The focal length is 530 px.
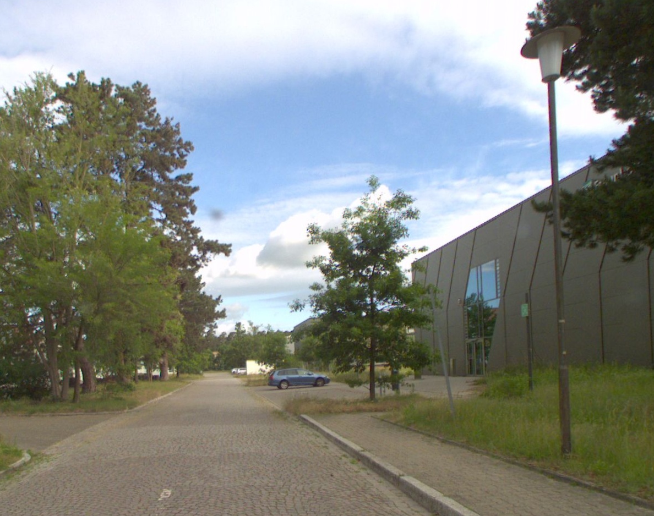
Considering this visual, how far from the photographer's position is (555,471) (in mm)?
6840

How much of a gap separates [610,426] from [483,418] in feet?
8.29

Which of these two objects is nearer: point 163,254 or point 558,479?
point 558,479

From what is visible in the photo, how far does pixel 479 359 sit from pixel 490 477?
3377cm

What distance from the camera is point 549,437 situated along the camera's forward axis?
792 centimetres

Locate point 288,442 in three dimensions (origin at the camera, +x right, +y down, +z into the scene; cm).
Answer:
(-77, 369, 1061)

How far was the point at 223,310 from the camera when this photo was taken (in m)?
62.4

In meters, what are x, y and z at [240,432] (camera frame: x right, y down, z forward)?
(-2.04, 4.05, 12.16)

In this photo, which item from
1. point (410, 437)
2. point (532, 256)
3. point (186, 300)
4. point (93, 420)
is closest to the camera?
point (410, 437)

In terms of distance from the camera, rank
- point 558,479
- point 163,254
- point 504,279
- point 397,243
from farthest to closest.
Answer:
point 504,279 → point 163,254 → point 397,243 → point 558,479

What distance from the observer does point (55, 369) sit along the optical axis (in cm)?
2120

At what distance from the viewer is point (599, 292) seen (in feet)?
91.5

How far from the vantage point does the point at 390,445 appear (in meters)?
9.43

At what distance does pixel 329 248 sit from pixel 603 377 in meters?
10.8

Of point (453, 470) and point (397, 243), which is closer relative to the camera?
point (453, 470)

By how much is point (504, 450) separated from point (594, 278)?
2241 centimetres

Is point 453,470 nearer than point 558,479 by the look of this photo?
No

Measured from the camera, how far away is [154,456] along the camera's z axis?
8.75 metres

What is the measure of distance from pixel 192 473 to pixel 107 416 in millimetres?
12765

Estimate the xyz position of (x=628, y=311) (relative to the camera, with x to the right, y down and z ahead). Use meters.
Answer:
(12.30, 2.51, 26.02)

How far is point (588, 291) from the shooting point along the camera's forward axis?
28635 millimetres

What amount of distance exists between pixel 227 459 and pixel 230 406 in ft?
42.2

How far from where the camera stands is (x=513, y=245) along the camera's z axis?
3526 centimetres
